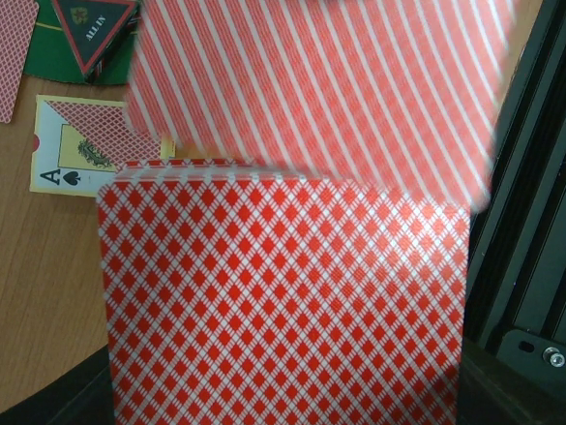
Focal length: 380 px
Estimate how far from the lens the black red-edged triangle marker seen at (91, 30) is.
a) 366 millimetres b) 254 millimetres
b) 254 millimetres
the depth at the face-up ace seen at (69, 162)?
a) 249 millimetres b) 393 millimetres c) 620 millimetres
a) 249 millimetres
Figure out whether the spot at pixel (543, 19) or the spot at pixel (370, 300) is nearer the camera.
a) the spot at pixel (370, 300) b) the spot at pixel (543, 19)
a) the spot at pixel (370, 300)
Give the 3D distance separating the black red-edged triangle marker seen at (91, 30) and the spot at pixel (330, 231).
a) 486 millimetres b) 1602 millimetres c) 882 millimetres d) 268 millimetres
d) 268 millimetres
Find the distance between the spot at pixel (61, 101) and the camera.
a) 429 millimetres b) 248 millimetres
b) 248 millimetres
Can you see whether the spot at pixel (504, 305) or the spot at pixel (321, 357) is farther from the camera?
a) the spot at pixel (504, 305) b) the spot at pixel (321, 357)
a) the spot at pixel (504, 305)
How far from the camera would you say the spot at pixel (273, 45) is?
a) 66 millimetres b) 127 millimetres c) 247 millimetres
a) 66 millimetres
What distance separates the spot at pixel (330, 231) from the camera?
a) 112 millimetres b) 63 millimetres c) 198 millimetres
b) 63 millimetres
